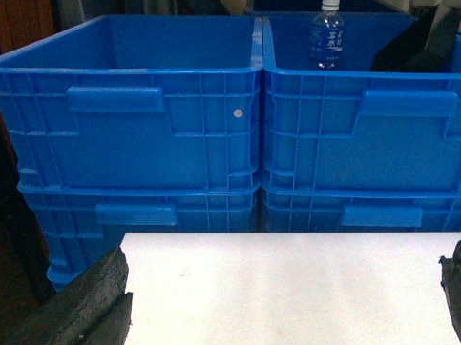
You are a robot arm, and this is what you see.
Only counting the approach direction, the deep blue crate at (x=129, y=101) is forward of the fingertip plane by 318 millimeters.
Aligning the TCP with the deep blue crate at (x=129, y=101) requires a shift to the left.
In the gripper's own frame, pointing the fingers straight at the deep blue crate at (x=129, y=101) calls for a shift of 140 millimeters left and 73 millimeters down.
